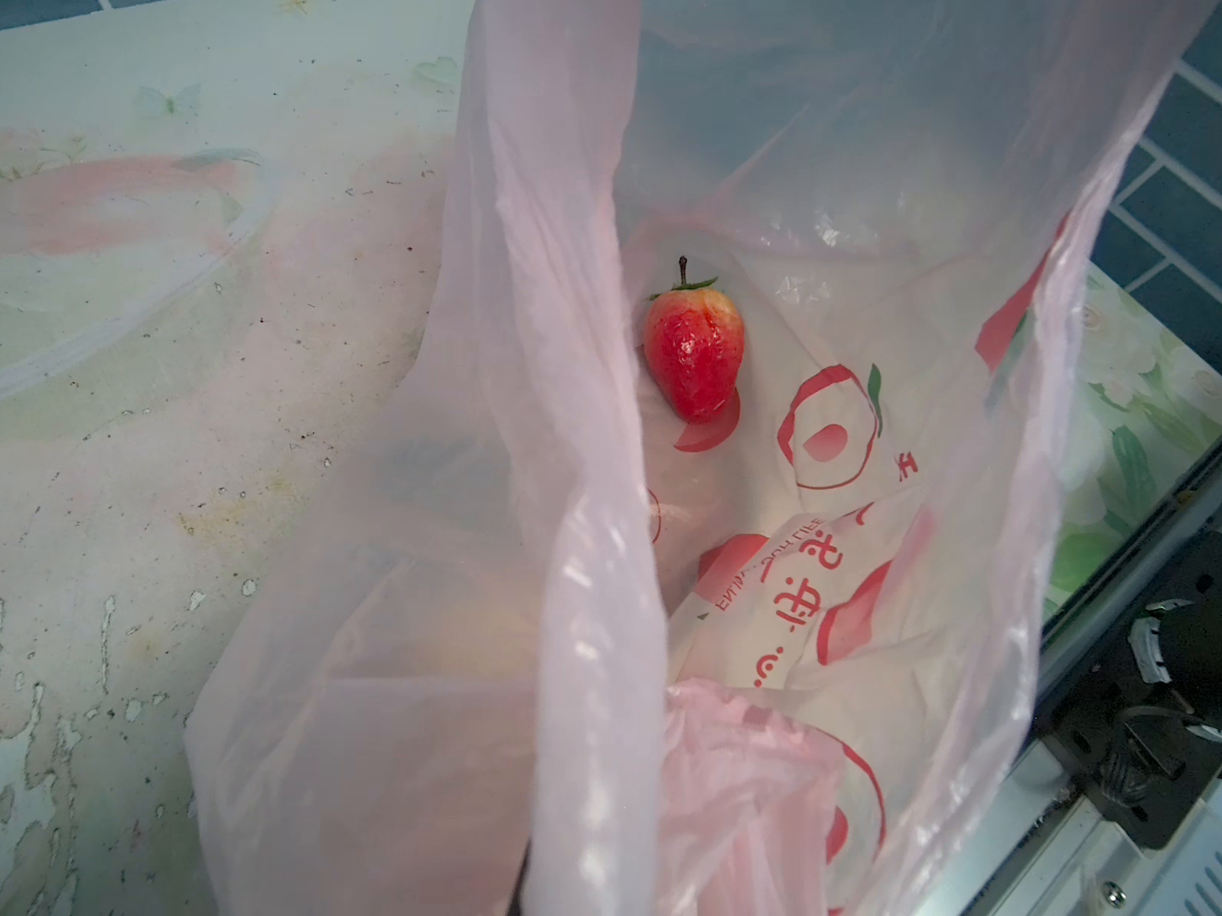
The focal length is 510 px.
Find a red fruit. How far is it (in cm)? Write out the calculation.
Pixel: (693, 324)
Edge pixels: (648, 314), (736, 373)
Size in the image = sqrt((736 - 648)^2 + (373 - 314)^2) = 106 px
Actual size ≈ 5.6 cm
Distance = focal length * actual size / size in the image = 510 * 5.6 / 106 = 26.9 cm
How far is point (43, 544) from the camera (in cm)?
25.3
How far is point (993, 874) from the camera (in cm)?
25.0
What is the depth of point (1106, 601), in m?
0.310
